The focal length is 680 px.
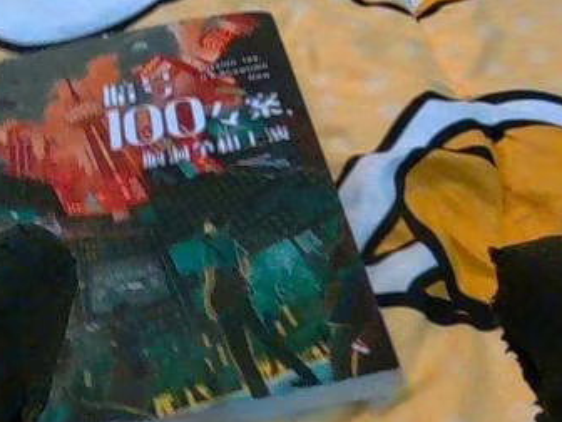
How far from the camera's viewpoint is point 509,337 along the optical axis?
0.339 feet

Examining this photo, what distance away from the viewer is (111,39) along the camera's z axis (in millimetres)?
332

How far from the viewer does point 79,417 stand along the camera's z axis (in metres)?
0.21

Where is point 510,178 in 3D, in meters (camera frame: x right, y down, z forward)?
(0.094, -0.013, 0.284)

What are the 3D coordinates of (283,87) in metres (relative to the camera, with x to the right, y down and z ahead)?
(0.001, -0.055, 0.306)

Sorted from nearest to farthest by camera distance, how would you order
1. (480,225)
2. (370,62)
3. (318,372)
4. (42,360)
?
1. (42,360)
2. (318,372)
3. (480,225)
4. (370,62)

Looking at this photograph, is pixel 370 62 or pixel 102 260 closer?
pixel 102 260

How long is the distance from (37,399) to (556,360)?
0.220ft

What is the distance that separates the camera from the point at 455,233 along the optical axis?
0.27 metres

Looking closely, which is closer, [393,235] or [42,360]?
[42,360]

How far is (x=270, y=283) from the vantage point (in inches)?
9.49

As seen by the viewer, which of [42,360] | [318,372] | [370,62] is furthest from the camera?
[370,62]

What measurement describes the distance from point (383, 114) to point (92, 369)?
0.17m

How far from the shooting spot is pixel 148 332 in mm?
229

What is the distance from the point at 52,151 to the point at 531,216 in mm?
198

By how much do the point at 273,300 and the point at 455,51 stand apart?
18.3 centimetres

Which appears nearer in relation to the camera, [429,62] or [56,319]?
[56,319]

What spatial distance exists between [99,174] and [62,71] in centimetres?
7.4

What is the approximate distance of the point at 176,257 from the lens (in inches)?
9.81

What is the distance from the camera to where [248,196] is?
266mm

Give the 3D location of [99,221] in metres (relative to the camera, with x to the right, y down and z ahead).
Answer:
(-0.071, 0.004, 0.260)

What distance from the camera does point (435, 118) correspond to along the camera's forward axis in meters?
0.30

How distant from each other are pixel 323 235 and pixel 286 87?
83mm
